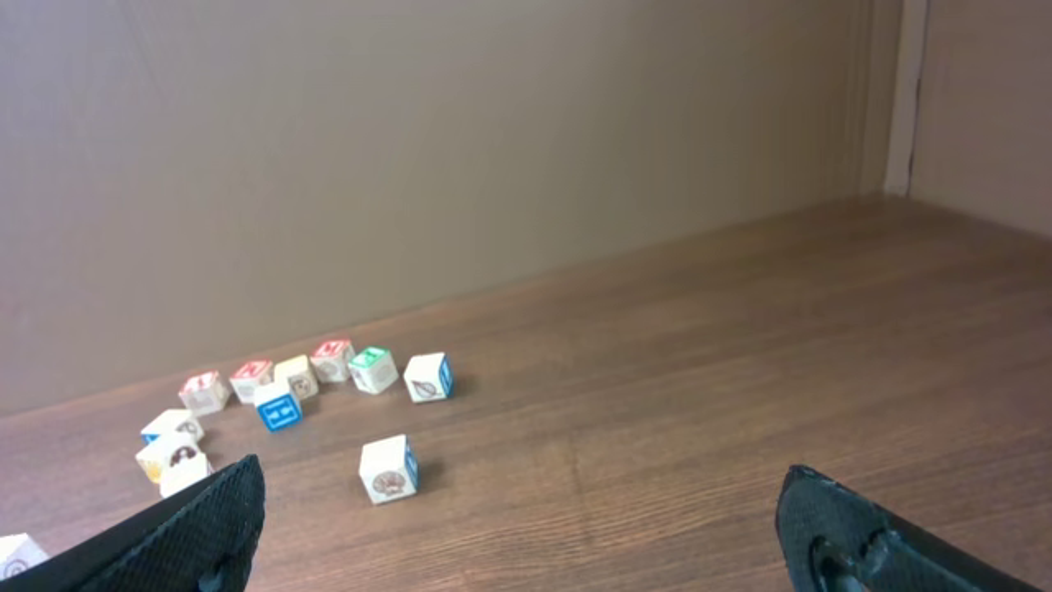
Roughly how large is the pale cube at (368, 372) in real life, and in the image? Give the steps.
Physical size: about 4.1 cm
Edges: (353, 380), (393, 360)
Size in pixels = sqrt((393 - 353)^2 + (380 - 360)^2) = 45 px
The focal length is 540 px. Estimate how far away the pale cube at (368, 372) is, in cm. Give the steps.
Depth = focal length * physical size / size in pixels = 540 * 4.1 / 45 = 49.2 cm
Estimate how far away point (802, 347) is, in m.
0.424
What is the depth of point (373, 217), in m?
0.597
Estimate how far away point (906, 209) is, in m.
0.617
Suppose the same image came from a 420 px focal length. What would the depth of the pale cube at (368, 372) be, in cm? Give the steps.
Depth = focal length * physical size / size in pixels = 420 * 4.1 / 45 = 38.3 cm
